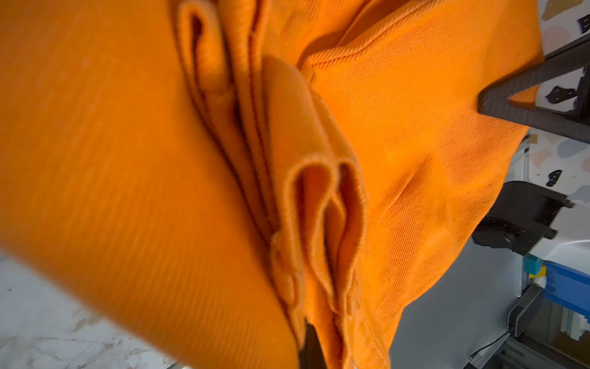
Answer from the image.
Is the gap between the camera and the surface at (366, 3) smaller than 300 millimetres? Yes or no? yes
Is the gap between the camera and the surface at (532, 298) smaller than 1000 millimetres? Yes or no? yes
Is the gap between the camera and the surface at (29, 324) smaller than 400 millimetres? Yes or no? yes
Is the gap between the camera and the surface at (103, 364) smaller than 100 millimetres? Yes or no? no
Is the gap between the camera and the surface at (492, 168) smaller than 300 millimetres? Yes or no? yes
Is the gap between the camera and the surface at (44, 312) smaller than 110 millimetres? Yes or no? no
